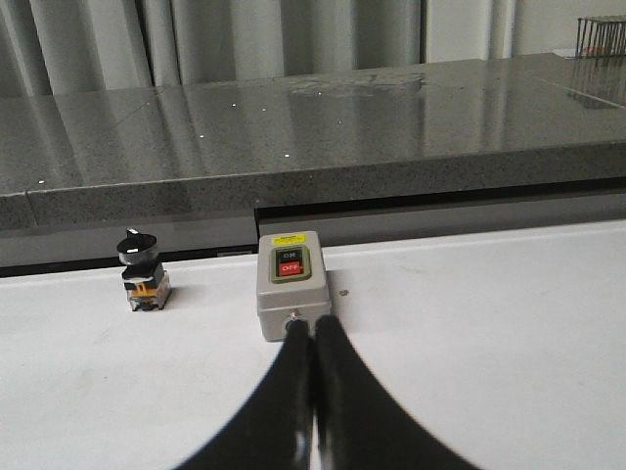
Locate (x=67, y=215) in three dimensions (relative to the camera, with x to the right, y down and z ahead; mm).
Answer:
(-249, -8, 500)

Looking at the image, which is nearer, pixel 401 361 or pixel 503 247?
pixel 401 361

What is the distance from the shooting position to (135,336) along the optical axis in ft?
1.379

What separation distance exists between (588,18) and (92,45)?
3.279ft

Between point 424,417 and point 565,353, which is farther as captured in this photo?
point 565,353

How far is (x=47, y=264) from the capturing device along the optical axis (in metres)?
0.529

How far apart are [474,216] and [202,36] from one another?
30.35 inches

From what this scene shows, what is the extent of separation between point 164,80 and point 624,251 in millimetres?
918

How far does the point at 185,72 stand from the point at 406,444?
3.593ft

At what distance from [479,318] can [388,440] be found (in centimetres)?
37.3

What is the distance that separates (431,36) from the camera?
3.354 ft

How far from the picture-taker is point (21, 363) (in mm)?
398

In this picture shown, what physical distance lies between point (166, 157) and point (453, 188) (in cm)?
32.9

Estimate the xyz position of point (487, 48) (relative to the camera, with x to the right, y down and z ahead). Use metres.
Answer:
(0.372, -0.367, 1.017)

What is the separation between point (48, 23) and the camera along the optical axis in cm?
100.8

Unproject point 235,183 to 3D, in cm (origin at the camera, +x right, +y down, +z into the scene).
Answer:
(-7.7, -4.1, 49.8)

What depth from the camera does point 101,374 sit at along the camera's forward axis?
381 mm

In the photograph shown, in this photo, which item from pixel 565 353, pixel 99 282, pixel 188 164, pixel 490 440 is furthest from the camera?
pixel 188 164

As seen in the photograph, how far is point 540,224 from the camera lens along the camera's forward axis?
1.801 feet

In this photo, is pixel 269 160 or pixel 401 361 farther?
pixel 269 160

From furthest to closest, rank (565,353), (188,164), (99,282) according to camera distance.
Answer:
(188,164) > (99,282) > (565,353)

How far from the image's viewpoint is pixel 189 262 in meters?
0.529

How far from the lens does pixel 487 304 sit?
428 millimetres
